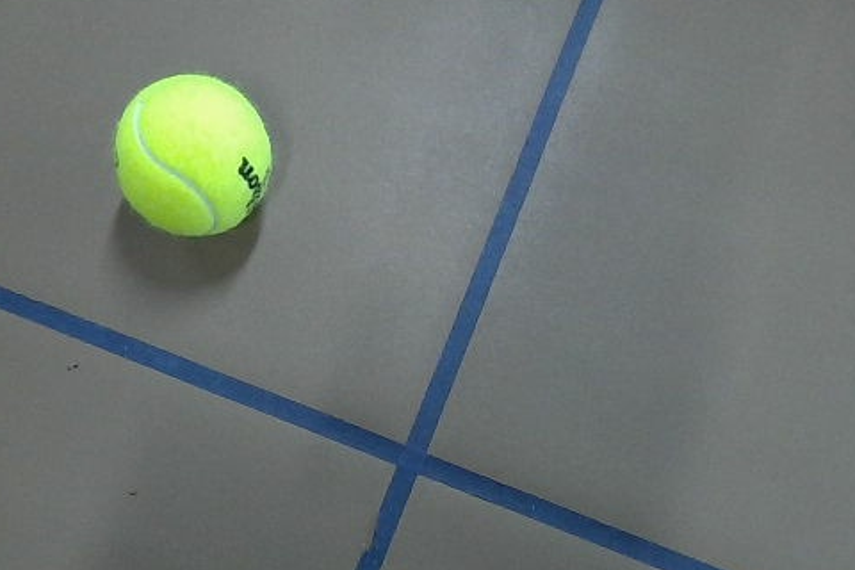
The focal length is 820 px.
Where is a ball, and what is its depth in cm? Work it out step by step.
Position in the image: (191, 138)
Endpoints: (193, 75), (193, 236)
Size in pixels = 236 - 75 = 161 px
Physical size ~ 6.6 cm
Depth = focal length * physical size / size in pixels = 820 * 6.6 / 161 = 33.6 cm
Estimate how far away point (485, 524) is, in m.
0.36
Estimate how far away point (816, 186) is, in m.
0.40
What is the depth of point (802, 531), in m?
0.37
